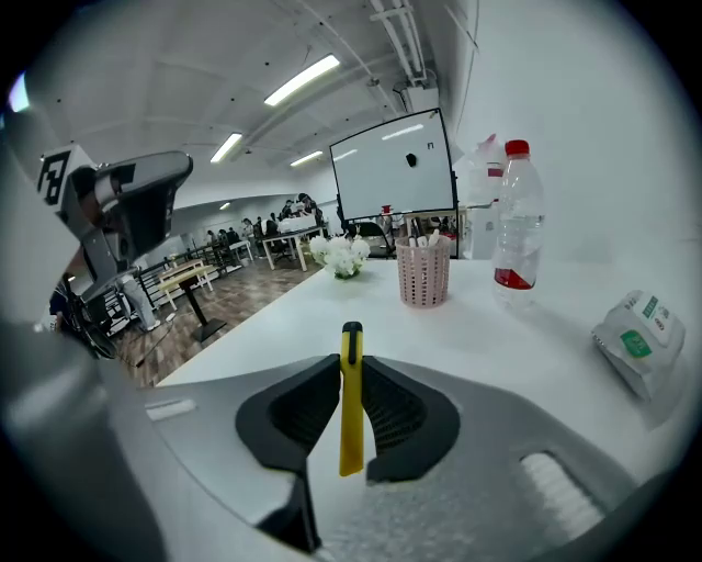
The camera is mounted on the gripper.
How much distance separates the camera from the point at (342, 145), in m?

1.48m.

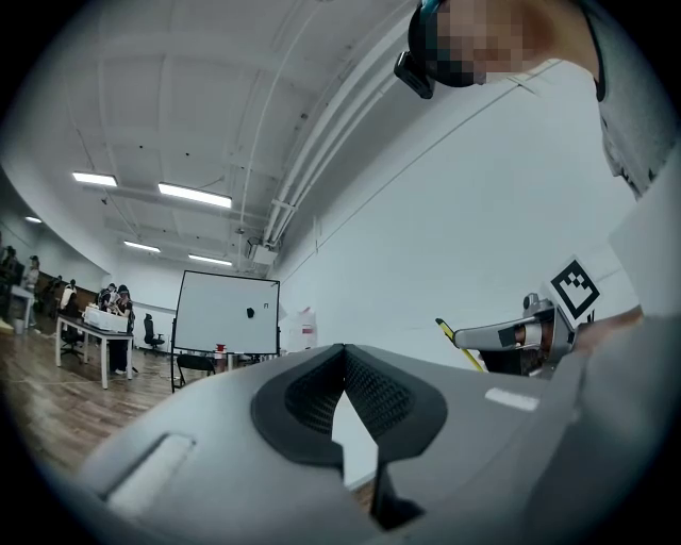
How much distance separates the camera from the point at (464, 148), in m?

0.67m.

